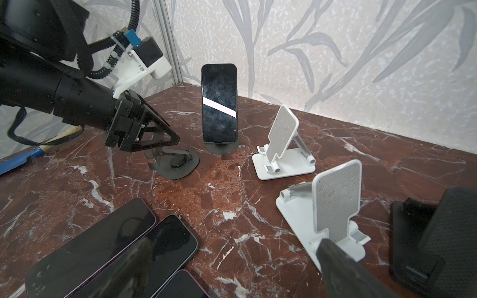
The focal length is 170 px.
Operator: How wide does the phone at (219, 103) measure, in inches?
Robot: Looks like 2.8 in.
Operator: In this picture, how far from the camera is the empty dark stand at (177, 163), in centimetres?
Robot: The empty dark stand at (177, 163) sits about 35.0 cm away.
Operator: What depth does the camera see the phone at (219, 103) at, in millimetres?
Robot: Depth: 338 mm.
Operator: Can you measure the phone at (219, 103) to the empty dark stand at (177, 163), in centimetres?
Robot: It's about 14.4 cm.
